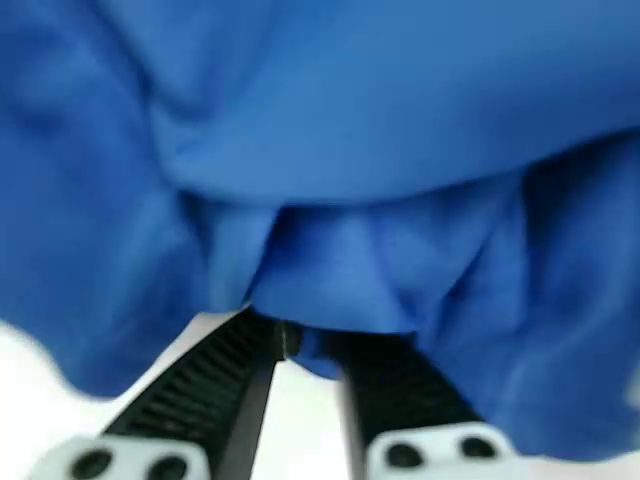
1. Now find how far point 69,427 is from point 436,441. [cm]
13.7
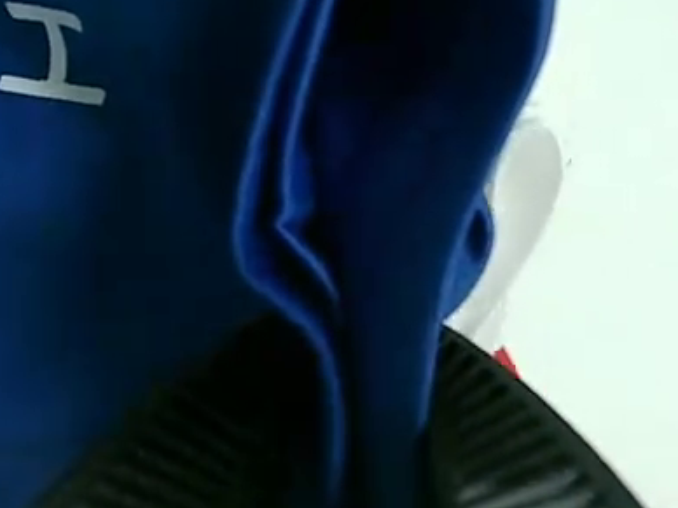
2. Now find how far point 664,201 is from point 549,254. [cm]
5.7
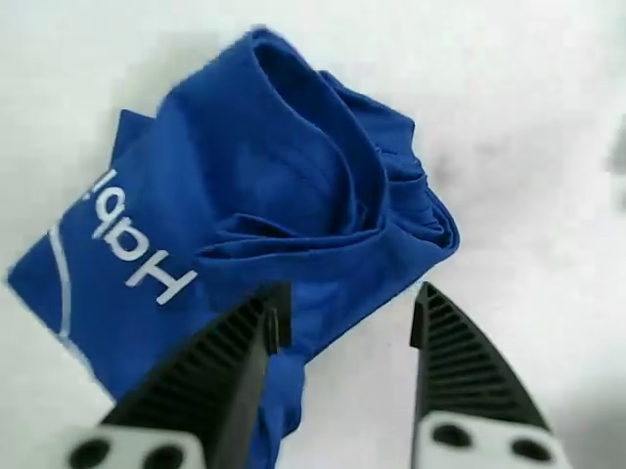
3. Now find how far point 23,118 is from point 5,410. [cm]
15.8
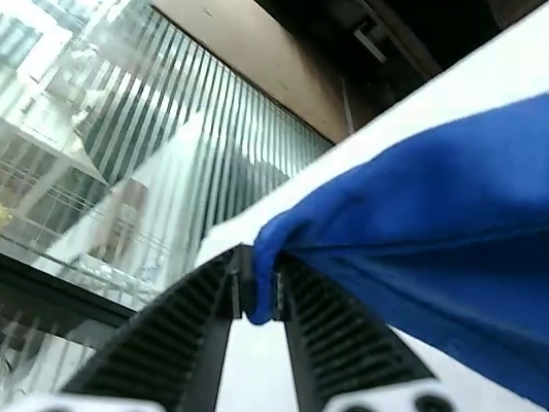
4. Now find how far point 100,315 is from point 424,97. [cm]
53.3
